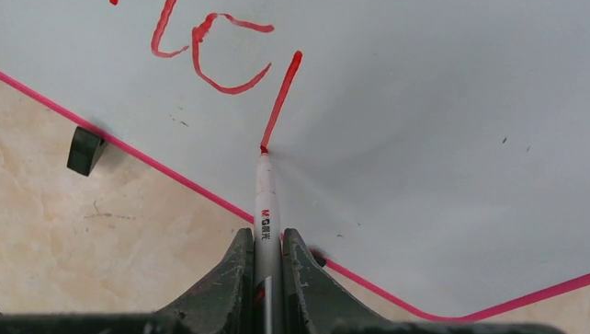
[INFO] greater camera distance (the point at (278, 161), the short slanted red stroke near (281, 96)): the point at (278, 161)
[INFO] real distance the short slanted red stroke near (281, 96) to the white marker near (265, 196): 4.2 centimetres
[INFO] the point at (376, 124) vs the point at (247, 153) nearer camera: the point at (376, 124)
